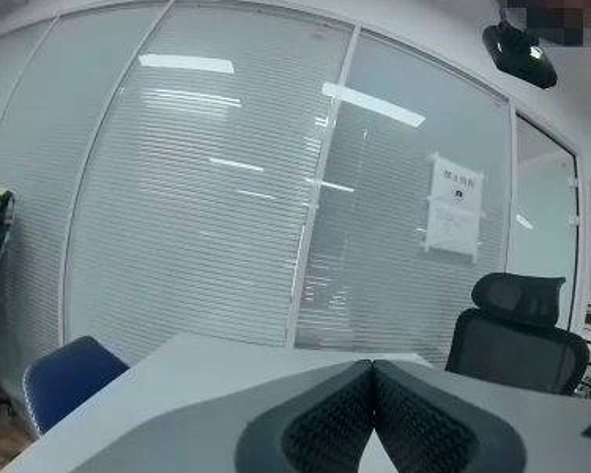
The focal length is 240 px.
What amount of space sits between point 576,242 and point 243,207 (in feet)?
7.411

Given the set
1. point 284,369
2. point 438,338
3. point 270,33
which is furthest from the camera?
point 270,33

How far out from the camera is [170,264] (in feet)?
3.095

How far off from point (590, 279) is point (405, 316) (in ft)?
5.527

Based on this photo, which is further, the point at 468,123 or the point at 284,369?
the point at 468,123

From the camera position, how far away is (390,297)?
93.5cm

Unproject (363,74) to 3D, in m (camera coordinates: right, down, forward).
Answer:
(0.281, -0.793, 1.003)

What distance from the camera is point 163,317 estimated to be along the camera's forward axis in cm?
92.9

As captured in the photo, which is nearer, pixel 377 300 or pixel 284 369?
pixel 284 369

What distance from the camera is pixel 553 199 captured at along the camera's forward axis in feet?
3.293

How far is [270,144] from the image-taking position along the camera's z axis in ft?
3.201

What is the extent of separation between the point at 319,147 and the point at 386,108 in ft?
1.305

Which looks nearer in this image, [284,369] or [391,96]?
[284,369]

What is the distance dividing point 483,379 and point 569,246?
1.494 m

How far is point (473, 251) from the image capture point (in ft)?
3.092

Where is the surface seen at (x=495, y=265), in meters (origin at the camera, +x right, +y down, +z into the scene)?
(1.029, 0.153, 0.943)

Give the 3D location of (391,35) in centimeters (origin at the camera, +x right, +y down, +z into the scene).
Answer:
(43.7, -111.0, 100.1)

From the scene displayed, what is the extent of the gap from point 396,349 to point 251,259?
0.726 meters

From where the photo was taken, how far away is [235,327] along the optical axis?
36.48 inches

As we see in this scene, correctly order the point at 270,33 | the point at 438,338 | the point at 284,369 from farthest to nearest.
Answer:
the point at 270,33 → the point at 438,338 → the point at 284,369

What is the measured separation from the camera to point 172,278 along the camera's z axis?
0.940m

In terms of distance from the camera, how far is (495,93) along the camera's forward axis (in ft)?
3.305

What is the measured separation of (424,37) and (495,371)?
5.643ft
